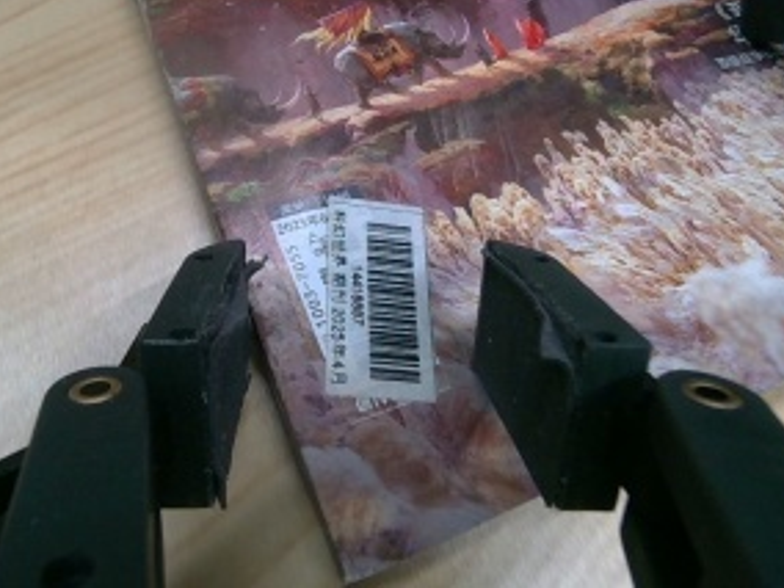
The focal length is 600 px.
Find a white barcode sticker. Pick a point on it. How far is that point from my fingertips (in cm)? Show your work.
Where the fingertips would meet: at (358, 297), depth ~ 11.4 cm
White barcode sticker: at (376, 269), depth ~ 10.0 cm
Forward = object depth - fingertip depth = 10.0 - 11.4 = -1.4 cm
Right of the fingertips ~ 0.2 cm
Down from the fingertips ~ -0.6 cm
Straight-line distance = sqrt(forward**2 + right**2 + down**2) = sqrt((-1.4)**2 + 0.2**2 + (-0.6)**2) = 1.5 cm
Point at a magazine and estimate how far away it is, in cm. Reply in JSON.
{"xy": [459, 84], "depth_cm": 13.0}
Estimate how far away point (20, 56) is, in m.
0.134
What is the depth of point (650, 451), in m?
0.066
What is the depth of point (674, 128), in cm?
13.6
